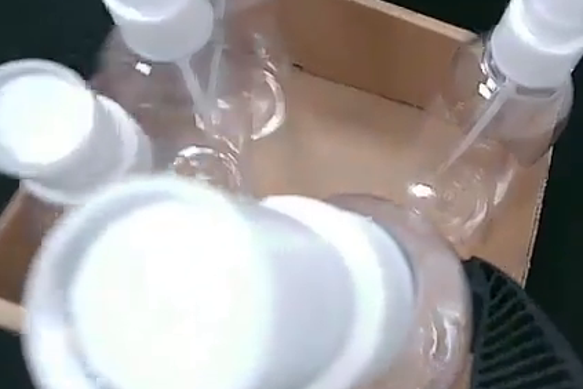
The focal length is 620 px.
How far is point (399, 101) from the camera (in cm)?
28.0
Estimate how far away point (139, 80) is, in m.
0.168
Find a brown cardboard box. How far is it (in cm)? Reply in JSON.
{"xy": [370, 57], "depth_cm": 26.0}
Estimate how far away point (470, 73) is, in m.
0.189
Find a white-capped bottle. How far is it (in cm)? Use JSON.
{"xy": [492, 124], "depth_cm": 19.5}
